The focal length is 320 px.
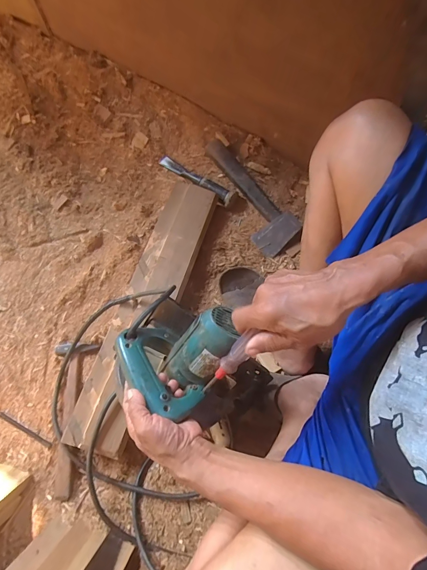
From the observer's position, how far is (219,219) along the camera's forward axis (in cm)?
80.2

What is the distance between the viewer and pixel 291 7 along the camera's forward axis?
0.542 meters

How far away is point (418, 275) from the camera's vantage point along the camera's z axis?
0.339 metres

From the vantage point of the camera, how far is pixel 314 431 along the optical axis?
1.461ft

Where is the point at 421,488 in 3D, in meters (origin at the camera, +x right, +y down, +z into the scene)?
(0.179, 0.176, 0.274)

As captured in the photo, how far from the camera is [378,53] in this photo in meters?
0.491

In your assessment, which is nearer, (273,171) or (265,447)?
(265,447)

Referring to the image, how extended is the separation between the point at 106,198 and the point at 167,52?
36.5 cm

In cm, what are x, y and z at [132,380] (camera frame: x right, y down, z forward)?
(-11.4, 13.4, 44.5)

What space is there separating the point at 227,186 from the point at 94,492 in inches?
28.21

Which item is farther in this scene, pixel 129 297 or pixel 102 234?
pixel 102 234

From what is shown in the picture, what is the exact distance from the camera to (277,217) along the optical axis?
75.8cm

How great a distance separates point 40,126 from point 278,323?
0.914 m

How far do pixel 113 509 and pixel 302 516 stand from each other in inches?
15.45

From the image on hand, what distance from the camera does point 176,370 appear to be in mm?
488

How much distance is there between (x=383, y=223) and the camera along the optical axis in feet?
1.486

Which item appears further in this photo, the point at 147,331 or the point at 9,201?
the point at 9,201

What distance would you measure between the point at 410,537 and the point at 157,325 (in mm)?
452

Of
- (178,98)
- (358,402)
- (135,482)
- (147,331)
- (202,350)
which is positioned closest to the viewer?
(358,402)

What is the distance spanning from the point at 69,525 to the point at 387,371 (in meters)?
0.574

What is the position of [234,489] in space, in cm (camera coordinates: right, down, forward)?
(2.5, 23.4, 36.2)

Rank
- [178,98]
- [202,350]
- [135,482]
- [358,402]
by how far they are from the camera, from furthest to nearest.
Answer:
[178,98]
[135,482]
[202,350]
[358,402]

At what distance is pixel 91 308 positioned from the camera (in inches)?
28.08
